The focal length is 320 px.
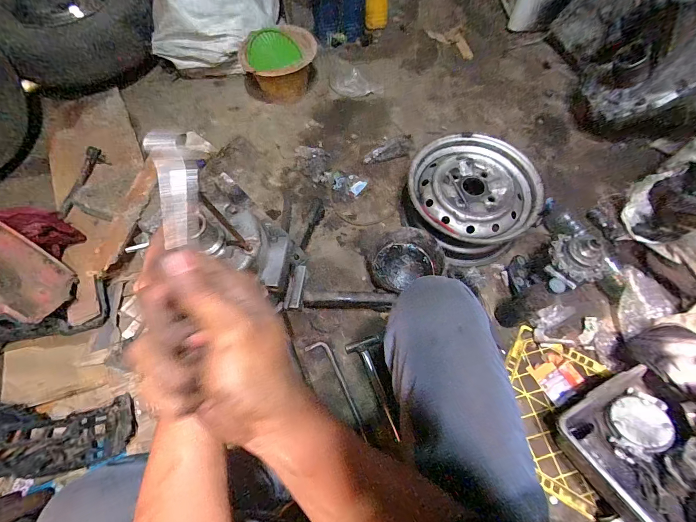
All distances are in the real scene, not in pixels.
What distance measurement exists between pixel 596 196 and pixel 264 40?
1.147m

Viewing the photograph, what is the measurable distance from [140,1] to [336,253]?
1.169 metres

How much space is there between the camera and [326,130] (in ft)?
3.709

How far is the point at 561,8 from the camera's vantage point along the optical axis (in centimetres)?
113.1

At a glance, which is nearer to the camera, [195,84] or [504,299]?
[504,299]

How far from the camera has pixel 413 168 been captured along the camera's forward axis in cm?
89.0

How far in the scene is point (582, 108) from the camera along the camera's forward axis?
1.039 meters

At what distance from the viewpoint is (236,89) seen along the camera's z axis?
1189 mm

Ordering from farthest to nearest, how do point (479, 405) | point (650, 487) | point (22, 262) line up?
point (22, 262) > point (650, 487) > point (479, 405)

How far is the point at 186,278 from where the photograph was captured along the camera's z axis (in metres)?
0.183

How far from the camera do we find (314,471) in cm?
22.2

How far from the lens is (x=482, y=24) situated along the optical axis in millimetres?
1341

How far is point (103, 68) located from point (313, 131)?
2.555ft

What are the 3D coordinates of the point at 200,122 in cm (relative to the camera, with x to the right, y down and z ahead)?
(-51.6, -48.7, 113.8)

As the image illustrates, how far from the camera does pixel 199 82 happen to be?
3.941 feet

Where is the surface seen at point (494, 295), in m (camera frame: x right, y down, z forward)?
(0.392, 0.094, 0.869)

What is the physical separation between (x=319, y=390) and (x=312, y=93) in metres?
0.993

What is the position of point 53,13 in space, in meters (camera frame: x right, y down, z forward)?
(-0.972, -0.816, 1.070)

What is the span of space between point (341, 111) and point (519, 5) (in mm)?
763

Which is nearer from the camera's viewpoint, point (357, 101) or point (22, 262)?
point (22, 262)

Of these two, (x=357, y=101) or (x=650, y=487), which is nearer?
(x=650, y=487)

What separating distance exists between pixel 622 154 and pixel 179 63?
152.9cm

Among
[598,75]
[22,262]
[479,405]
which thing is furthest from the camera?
[598,75]
